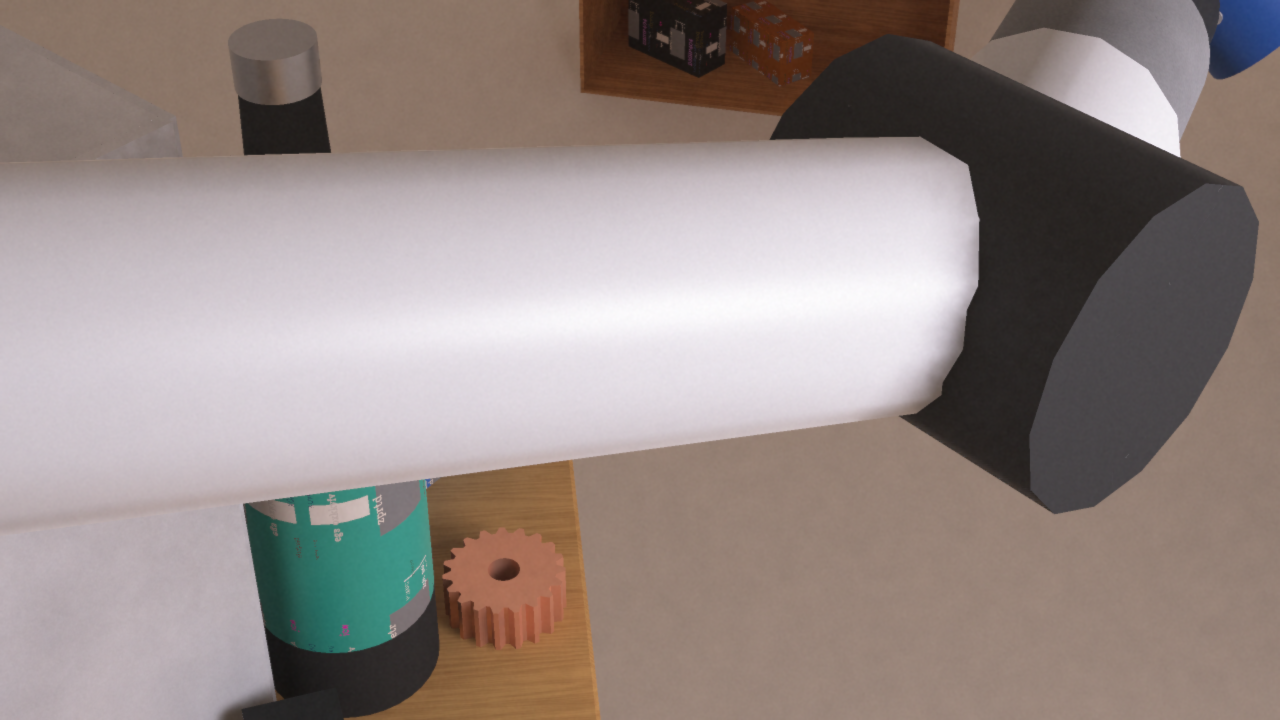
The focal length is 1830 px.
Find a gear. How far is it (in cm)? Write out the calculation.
Location: (504, 588)
Opposite edges: (444, 591), (565, 585)
Size in pixels = sqrt((565 - 444)**2 + (591 - 585)**2) = 121 px
Physical size ~ 5.3 cm
Distance from the camera = focal length * physical size / size in pixels = 1830 * 5.3 / 121 = 80.2 cm
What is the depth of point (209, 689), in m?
0.720
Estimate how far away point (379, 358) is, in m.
0.358
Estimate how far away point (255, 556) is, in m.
0.737
